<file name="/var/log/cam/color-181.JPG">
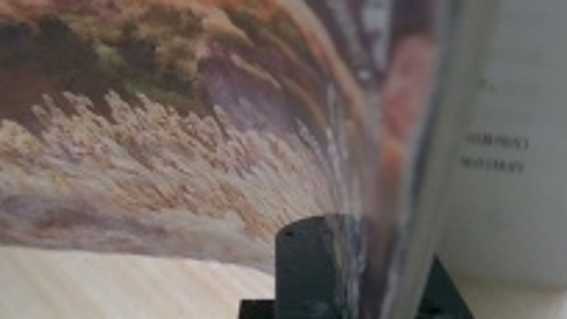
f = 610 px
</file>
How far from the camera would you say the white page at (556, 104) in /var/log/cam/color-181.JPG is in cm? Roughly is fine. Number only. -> 9
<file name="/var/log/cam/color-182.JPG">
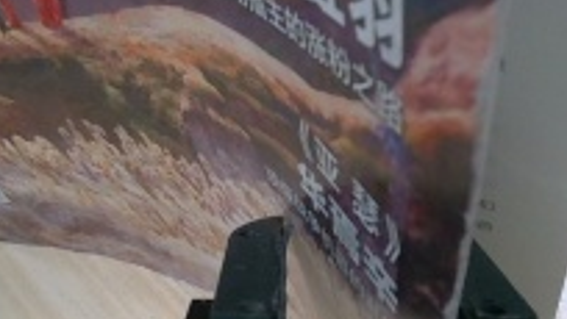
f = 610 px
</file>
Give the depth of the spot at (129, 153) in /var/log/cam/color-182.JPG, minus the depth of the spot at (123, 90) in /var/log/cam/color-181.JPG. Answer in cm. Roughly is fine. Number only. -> 3
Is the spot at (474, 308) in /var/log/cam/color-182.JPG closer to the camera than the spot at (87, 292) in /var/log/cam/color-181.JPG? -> yes
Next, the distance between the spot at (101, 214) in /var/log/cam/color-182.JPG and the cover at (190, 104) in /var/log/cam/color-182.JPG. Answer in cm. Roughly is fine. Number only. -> 9
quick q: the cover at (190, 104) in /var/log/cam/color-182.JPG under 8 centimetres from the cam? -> no
